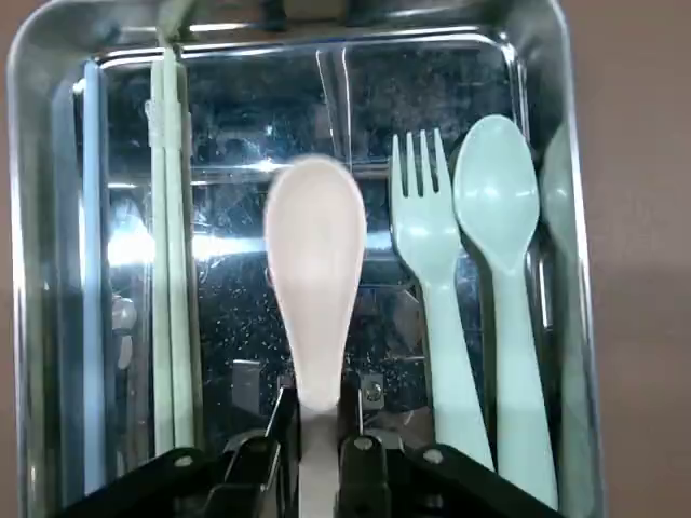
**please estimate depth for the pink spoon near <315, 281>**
~14.9 cm.

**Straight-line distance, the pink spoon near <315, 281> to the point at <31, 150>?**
~11.6 cm.

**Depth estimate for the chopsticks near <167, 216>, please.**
~16.5 cm.

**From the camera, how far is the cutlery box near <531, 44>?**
~15.8 cm.

